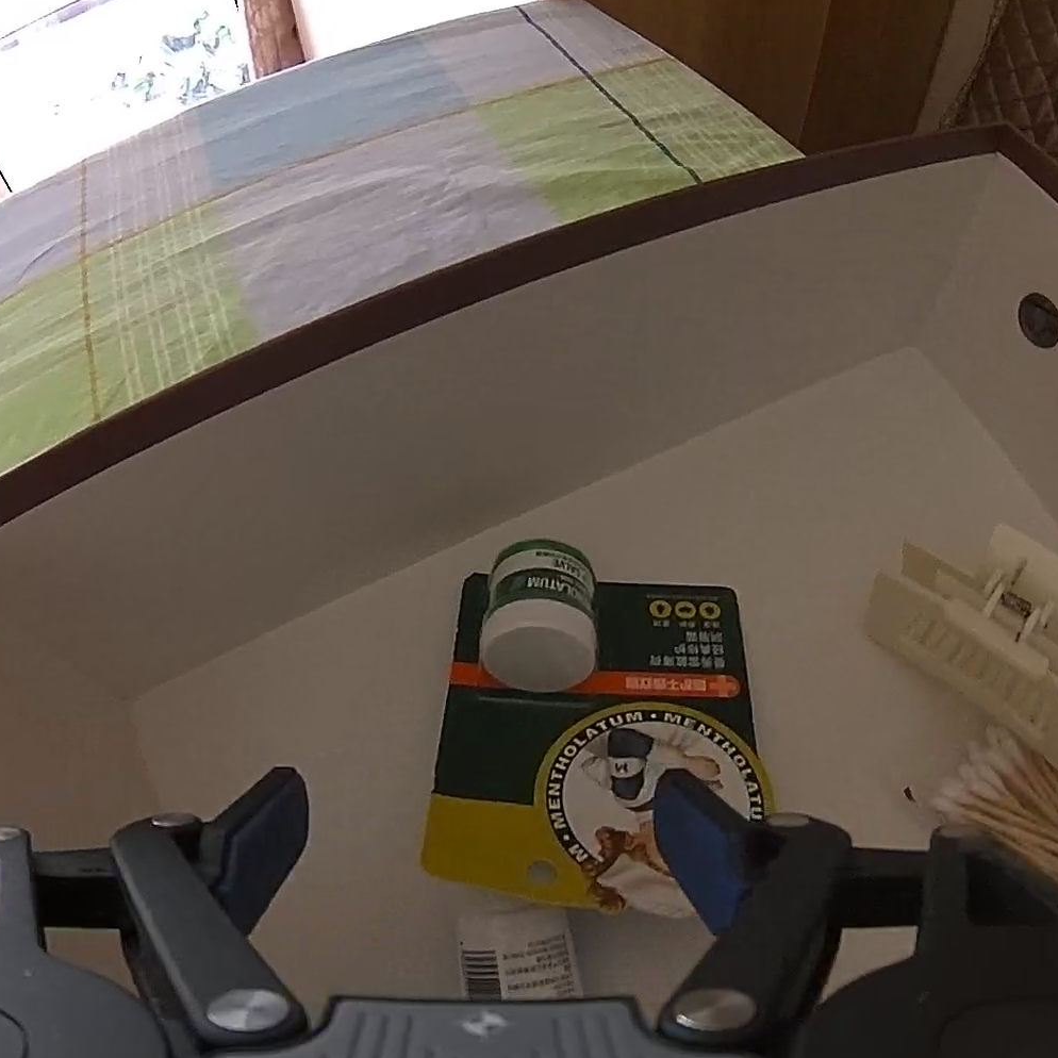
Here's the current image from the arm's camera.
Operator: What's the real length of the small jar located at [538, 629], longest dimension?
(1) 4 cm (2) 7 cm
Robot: (1)
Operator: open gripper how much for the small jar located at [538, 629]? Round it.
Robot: 3 cm
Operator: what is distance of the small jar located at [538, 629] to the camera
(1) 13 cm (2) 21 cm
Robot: (2)
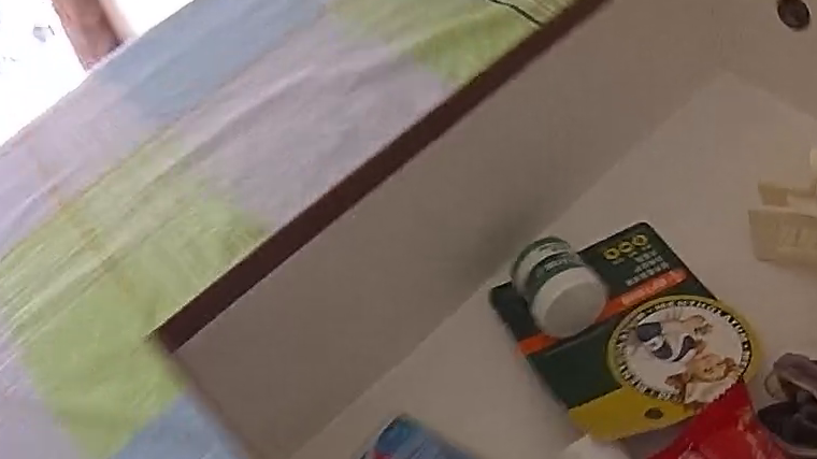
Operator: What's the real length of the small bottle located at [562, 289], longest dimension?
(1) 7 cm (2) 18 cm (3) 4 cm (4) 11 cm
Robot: (3)
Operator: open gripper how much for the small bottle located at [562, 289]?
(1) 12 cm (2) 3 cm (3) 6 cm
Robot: (2)
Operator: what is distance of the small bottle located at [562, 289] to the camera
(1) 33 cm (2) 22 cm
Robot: (1)
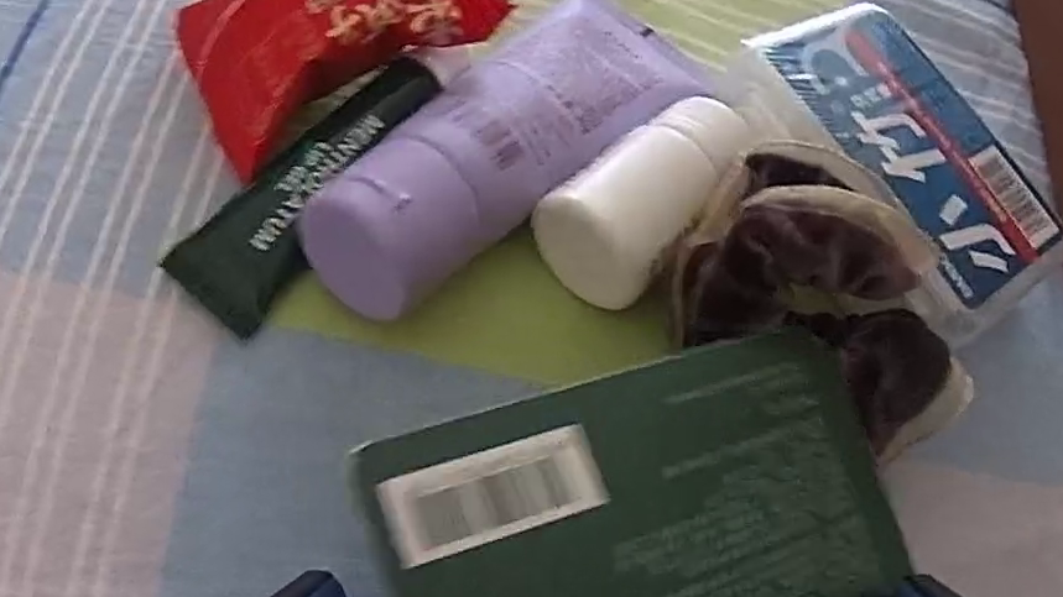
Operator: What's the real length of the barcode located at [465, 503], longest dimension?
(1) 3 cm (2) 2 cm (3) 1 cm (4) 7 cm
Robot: (1)
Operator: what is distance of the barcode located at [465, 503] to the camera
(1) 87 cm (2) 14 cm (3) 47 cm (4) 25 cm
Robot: (2)
